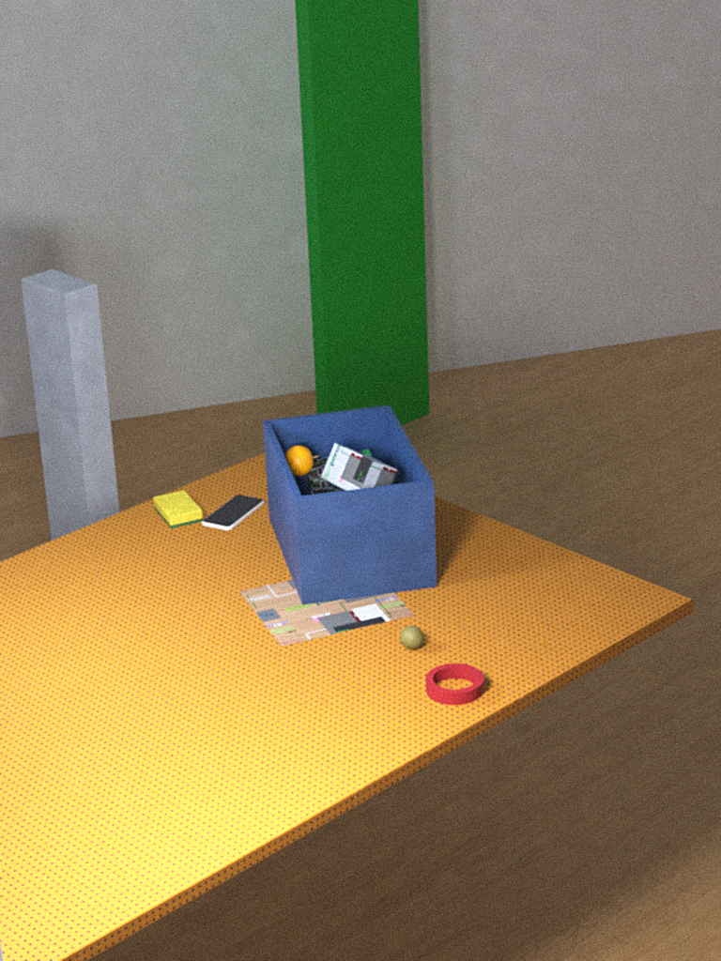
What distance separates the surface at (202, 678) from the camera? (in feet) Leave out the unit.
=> 12
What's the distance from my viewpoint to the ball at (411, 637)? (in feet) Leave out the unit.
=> 12
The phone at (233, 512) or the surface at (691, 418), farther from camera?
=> surface at (691, 418)
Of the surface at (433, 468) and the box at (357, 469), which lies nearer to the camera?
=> box at (357, 469)
